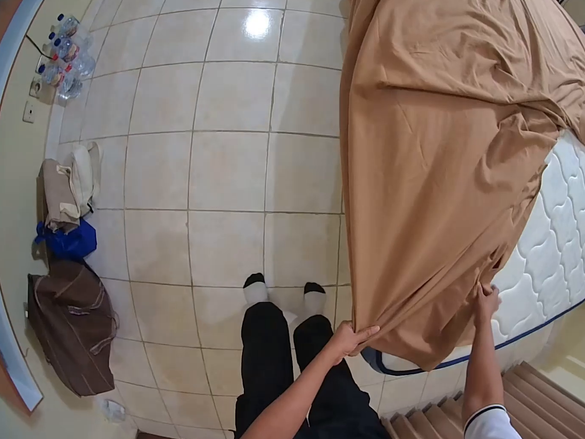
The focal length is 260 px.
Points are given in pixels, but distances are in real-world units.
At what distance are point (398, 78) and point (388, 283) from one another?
42.3cm

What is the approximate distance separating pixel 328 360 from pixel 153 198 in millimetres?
860

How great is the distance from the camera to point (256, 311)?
0.903 metres

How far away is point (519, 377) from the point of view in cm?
105.2

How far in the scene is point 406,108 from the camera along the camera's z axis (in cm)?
47.0

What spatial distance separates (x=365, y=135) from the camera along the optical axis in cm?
48.4

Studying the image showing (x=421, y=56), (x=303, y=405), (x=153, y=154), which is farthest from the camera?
(x=153, y=154)

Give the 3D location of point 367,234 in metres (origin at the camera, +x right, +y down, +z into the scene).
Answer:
(0.145, 0.028, 0.495)

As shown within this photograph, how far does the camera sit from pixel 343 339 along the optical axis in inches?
18.24

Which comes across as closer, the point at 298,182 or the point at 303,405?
the point at 303,405

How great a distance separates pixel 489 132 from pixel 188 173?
0.975 m

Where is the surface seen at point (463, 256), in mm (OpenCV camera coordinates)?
(371, 81, 485)

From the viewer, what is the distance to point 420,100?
1.521ft

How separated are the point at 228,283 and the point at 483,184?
0.922m

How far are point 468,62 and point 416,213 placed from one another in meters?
0.426

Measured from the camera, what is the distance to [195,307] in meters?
0.989

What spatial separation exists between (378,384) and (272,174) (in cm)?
116.8

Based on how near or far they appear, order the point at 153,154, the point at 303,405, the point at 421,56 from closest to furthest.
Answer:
1. the point at 303,405
2. the point at 421,56
3. the point at 153,154

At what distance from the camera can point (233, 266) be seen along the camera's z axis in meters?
0.991

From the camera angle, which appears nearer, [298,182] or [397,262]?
[397,262]

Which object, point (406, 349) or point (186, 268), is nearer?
point (406, 349)

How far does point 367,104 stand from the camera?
18.65 inches

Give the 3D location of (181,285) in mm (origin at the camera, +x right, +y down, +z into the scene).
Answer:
(-455, 263, 975)
